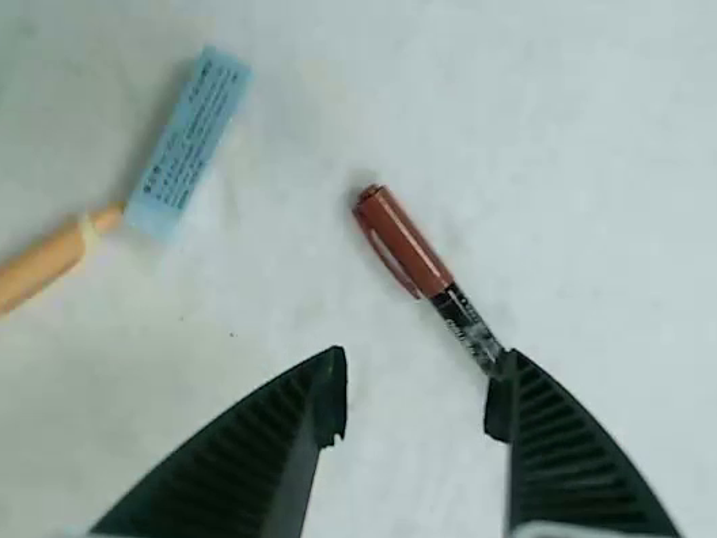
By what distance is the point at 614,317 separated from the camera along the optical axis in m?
0.24

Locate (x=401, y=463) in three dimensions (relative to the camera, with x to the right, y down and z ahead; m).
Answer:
(0.016, 0.073, 0.227)

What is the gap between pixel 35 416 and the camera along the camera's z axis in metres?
0.21

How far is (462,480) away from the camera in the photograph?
0.23 m

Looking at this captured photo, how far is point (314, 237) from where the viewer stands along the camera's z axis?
21.9 cm

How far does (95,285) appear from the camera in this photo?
20.7 cm

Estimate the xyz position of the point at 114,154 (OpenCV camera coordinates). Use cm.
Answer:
(-8.1, -3.8, 20.9)

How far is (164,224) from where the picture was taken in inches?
8.25

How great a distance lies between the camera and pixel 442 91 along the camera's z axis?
217mm

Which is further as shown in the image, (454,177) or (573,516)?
(454,177)

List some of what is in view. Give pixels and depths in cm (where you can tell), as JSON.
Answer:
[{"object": "brown-capped pen", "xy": [423, 271], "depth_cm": 22.0}, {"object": "eraser", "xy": [188, 140]}]

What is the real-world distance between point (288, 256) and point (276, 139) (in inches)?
1.60

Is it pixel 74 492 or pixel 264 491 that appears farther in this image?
pixel 74 492

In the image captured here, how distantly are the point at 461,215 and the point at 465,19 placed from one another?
2.68 inches

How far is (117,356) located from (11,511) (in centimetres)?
6.2

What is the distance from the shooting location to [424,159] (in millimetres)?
220

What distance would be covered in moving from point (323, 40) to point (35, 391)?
0.15 m
